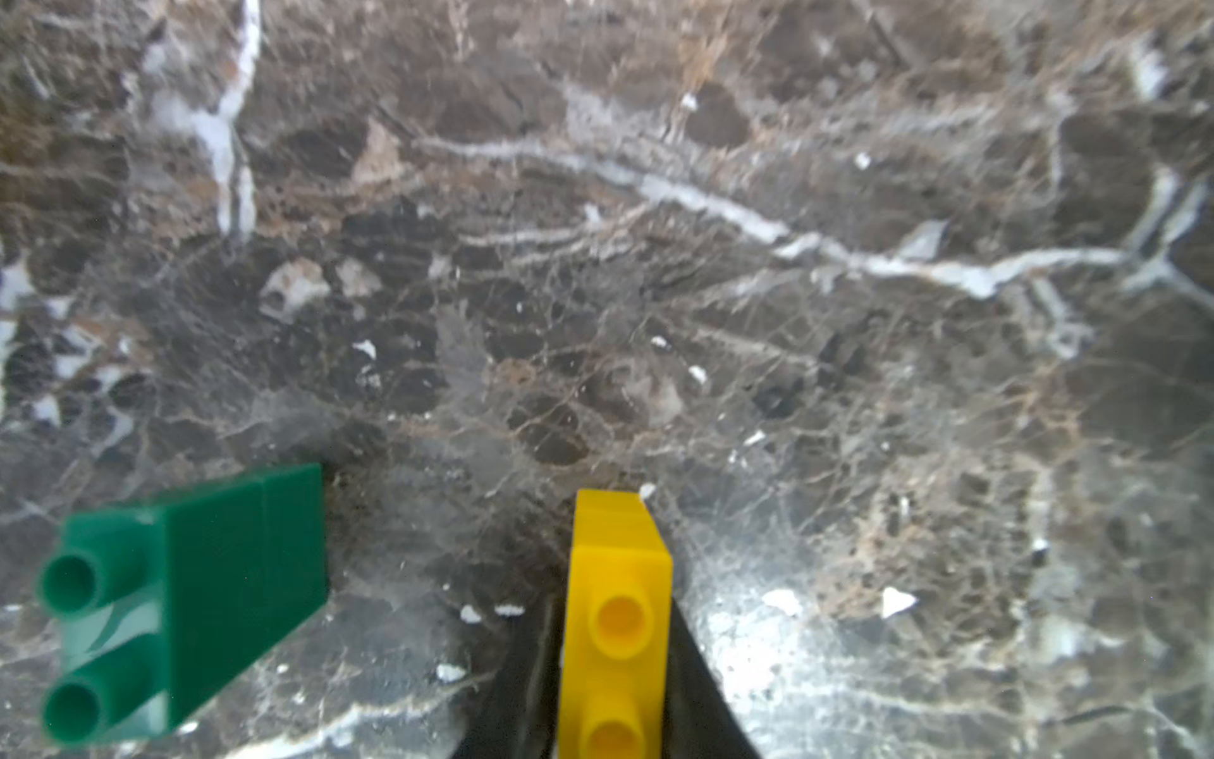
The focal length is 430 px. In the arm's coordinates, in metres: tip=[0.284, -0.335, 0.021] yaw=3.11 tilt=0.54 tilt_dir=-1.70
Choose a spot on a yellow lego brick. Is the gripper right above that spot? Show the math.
Yellow lego brick: pixel (621, 570)
Where the gripper would land: (596, 608)
Error right in the image ≈ 0.002 m
Error up in the image ≈ 0.019 m
Image right, in the arm's axes = (cos(yaw), sin(yaw)) = (cos(3.11), sin(3.11)) = (-1.000, 0.032)
Image up, in the arm's axes = (-sin(yaw), cos(yaw)) = (-0.032, -1.000)
Move = error right × image right + error up × image up = 0.002 × (-1.000, 0.032) + 0.019 × (-0.032, -1.000) = (-0.003, -0.019) m
Target = tip + move = (0.284, -0.335) + (-0.003, -0.019) = (0.281, -0.354) m
Distance to move = √((-0.003)² + (-0.019)²) = 0.019 m
Lined up (within 0.02 m)? 0.019 < 0.02, so yes
